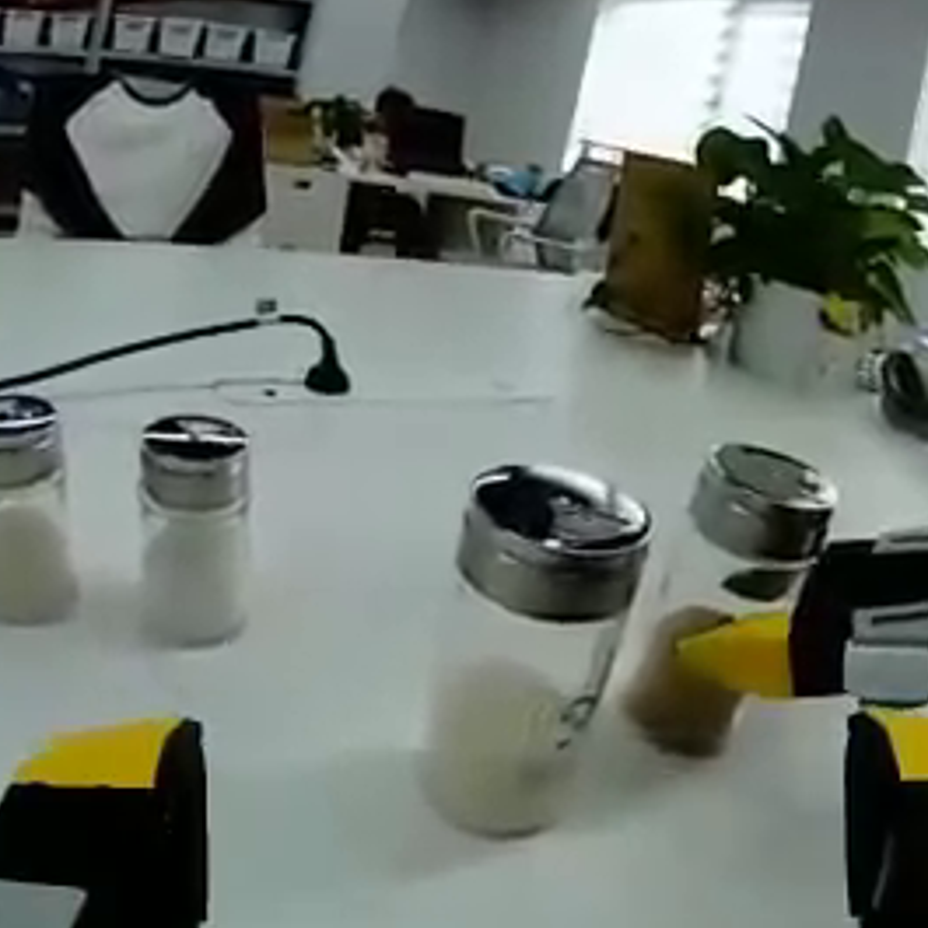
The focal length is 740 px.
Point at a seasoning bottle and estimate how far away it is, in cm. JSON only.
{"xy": [551, 558], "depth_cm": 18.5}
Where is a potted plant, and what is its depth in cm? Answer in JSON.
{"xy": [814, 225], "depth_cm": 88.0}
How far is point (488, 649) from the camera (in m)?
0.198
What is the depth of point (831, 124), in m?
0.918
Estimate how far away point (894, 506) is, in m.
0.598
